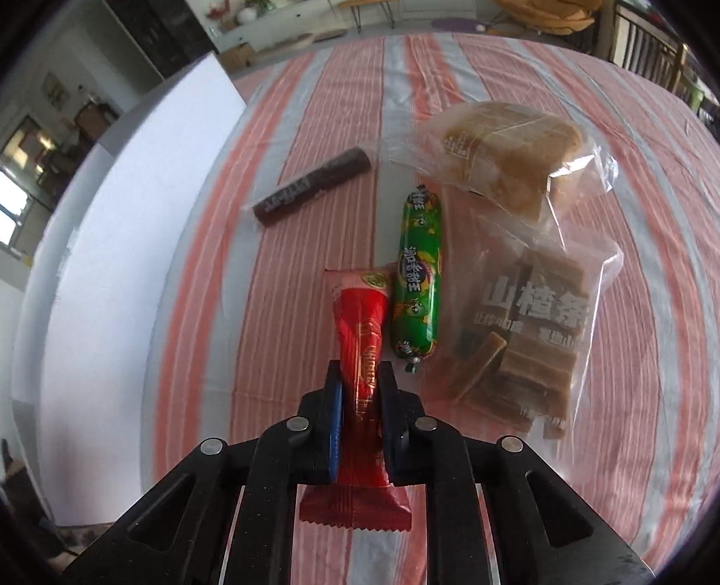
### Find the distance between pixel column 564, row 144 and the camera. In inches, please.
3.6 in

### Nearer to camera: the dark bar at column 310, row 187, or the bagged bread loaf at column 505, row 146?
the bagged bread loaf

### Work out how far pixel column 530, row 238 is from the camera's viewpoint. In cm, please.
11.9 cm

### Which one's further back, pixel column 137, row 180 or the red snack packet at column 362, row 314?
pixel column 137, row 180

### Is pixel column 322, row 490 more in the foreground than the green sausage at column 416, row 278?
yes

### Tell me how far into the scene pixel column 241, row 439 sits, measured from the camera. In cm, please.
13.7 cm

